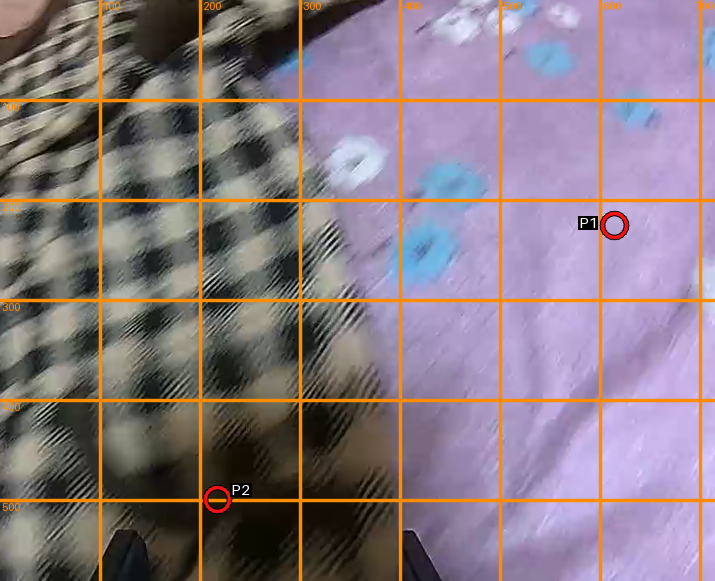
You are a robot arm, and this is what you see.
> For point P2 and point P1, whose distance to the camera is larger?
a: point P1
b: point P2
a
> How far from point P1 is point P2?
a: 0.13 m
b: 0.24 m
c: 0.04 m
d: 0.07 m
a
